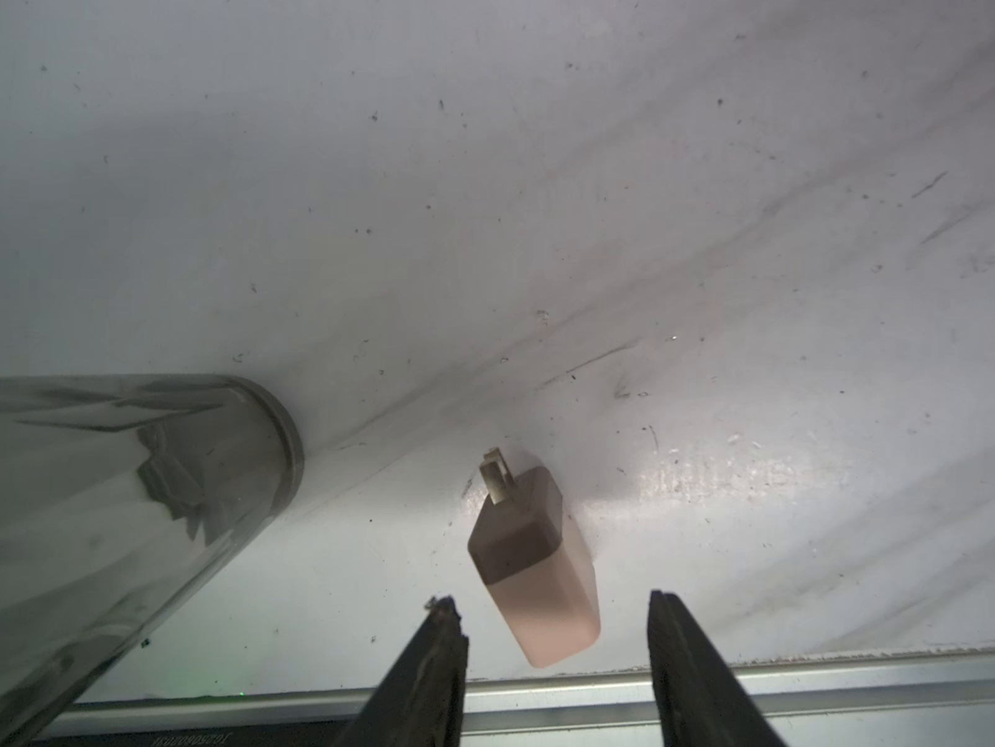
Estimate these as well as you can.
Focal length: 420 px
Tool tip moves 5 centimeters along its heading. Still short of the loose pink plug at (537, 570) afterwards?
no
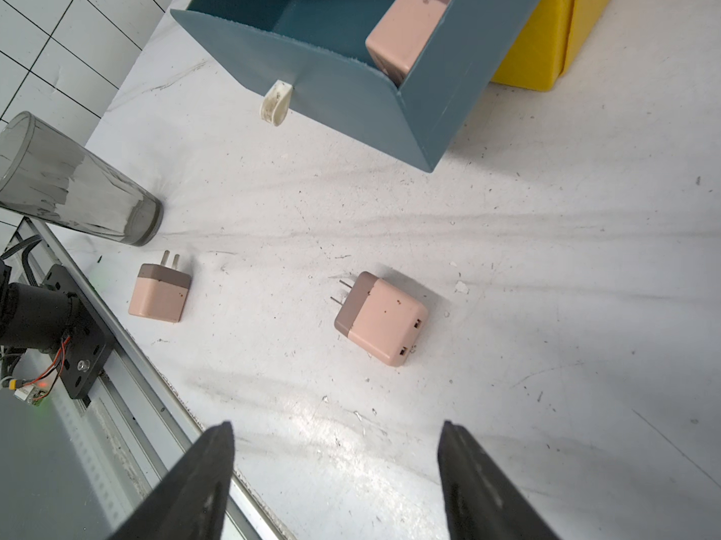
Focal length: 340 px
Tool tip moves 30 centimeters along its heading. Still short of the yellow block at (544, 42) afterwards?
no
